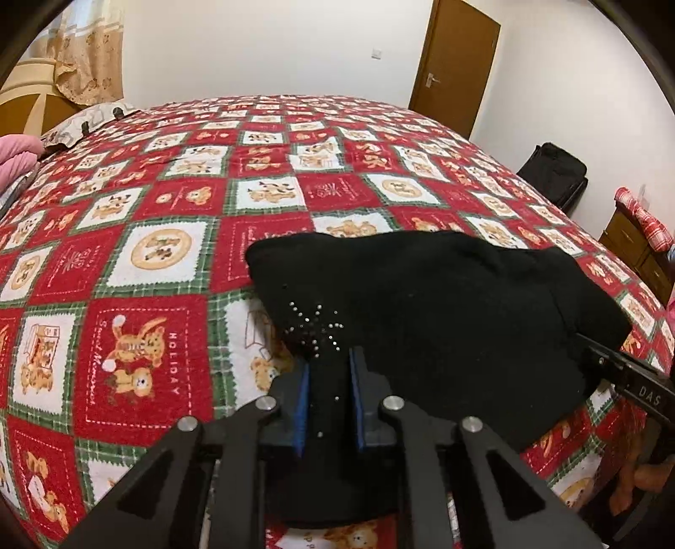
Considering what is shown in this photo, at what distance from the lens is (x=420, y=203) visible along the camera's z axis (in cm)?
28.3

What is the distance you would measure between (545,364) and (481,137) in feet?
10.230

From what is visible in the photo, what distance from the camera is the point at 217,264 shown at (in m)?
0.175

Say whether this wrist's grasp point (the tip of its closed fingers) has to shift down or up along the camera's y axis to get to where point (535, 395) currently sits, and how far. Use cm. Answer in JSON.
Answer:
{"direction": "down", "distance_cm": 2.9}

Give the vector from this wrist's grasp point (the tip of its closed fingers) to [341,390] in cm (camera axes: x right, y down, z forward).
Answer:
(0.5, 0.9, -2.7)

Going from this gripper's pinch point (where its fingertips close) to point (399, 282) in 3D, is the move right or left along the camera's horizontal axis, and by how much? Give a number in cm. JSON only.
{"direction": "right", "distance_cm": 3.9}

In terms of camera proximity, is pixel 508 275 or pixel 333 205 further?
pixel 333 205

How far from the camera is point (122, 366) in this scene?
10.7 cm

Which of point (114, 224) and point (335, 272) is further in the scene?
point (114, 224)

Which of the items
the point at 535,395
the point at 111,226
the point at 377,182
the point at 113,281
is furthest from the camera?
the point at 377,182

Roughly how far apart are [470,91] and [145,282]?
10.236 ft

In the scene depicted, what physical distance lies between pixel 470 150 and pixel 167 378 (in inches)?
35.67

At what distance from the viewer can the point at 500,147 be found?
1958 millimetres

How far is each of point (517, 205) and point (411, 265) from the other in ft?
1.416

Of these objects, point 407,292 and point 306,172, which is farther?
point 306,172

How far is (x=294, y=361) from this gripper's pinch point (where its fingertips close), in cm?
1.9

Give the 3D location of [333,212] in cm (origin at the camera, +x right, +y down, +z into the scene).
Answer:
(0.3, -7.5, 25.0)

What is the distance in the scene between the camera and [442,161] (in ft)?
1.509

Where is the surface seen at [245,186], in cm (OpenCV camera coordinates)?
(-9.6, -11.6, 26.8)

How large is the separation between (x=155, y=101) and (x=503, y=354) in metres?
2.335

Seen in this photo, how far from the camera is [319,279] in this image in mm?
141

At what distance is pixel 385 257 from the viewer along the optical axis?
0.153 m

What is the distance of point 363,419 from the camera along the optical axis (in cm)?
7.3

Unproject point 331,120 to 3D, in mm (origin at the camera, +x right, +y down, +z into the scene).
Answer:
(3, -427, 558)

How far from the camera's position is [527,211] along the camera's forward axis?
1.248ft

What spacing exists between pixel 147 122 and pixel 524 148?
2.824 metres

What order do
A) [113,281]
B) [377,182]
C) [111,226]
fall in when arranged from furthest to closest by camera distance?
[377,182]
[111,226]
[113,281]
